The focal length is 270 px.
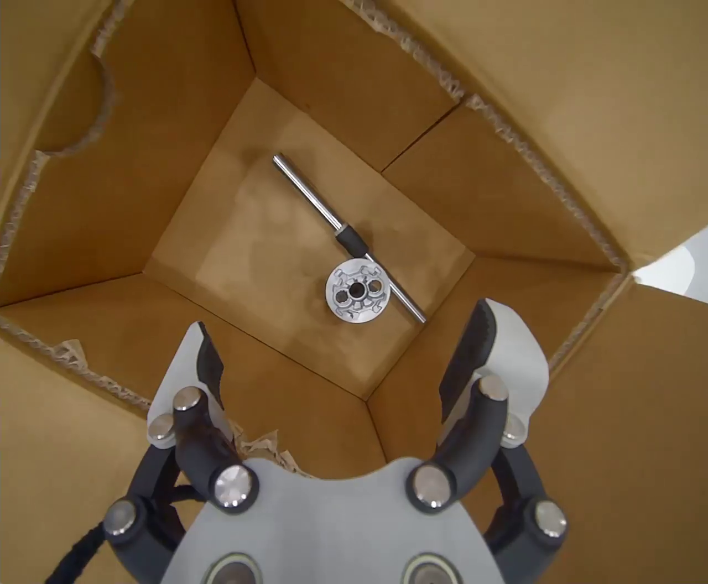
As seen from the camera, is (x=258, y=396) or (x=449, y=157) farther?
(x=258, y=396)

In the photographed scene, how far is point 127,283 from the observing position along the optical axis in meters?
0.235

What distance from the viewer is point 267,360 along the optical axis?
275 mm

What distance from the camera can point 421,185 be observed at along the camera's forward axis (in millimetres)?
237

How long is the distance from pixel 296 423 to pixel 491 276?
0.759 ft

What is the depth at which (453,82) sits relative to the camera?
11.7 cm

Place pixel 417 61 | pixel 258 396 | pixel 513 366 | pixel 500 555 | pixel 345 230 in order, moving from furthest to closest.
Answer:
pixel 345 230 > pixel 258 396 > pixel 417 61 > pixel 513 366 > pixel 500 555

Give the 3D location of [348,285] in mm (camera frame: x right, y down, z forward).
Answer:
(2, -3, 238)

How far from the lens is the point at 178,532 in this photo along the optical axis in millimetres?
66

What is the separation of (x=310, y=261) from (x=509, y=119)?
0.212 m

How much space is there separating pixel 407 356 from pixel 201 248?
0.835ft

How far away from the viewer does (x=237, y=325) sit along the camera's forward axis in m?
0.292

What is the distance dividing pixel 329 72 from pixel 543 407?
0.259 metres

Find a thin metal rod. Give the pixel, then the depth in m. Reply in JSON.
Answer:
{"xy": [320, 204], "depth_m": 0.265}

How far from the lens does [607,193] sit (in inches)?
4.96

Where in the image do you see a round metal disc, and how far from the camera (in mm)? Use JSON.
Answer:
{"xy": [358, 292], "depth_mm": 239}

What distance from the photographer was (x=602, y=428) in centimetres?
13.9

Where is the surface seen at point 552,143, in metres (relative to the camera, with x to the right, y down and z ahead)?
(0.099, -0.070, 0.120)

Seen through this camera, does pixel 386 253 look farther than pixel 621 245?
Yes
